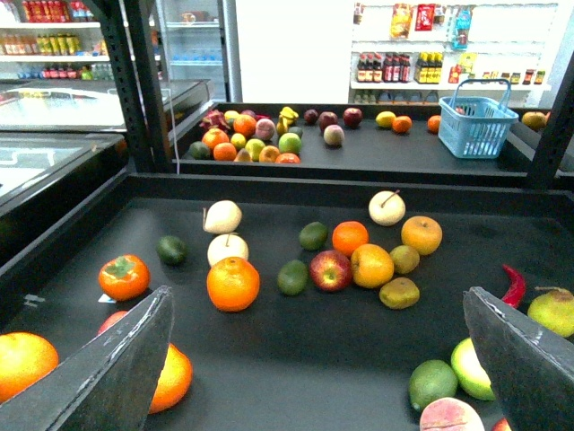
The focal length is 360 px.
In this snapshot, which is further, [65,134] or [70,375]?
[65,134]

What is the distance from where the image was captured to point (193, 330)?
2.013 ft

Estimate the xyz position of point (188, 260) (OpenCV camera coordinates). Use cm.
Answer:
(-21.5, 8.9, 77.8)

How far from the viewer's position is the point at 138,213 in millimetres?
954

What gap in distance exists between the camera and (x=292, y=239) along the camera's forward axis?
845mm

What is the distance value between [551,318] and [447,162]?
801 millimetres

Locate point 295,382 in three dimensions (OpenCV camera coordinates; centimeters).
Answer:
(1.2, 24.2, 53.1)

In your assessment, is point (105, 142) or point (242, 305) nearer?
point (242, 305)

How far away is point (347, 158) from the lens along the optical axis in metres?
1.298

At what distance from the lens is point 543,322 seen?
0.573 metres

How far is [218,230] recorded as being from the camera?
0.844 metres

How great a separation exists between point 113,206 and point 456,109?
133.0 centimetres

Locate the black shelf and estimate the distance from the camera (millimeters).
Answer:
(270, 360), 564 millimeters

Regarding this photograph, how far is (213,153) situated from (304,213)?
48.2cm

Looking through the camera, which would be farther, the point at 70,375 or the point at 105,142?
the point at 105,142

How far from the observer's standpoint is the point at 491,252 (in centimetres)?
79.5

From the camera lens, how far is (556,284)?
27.69 inches
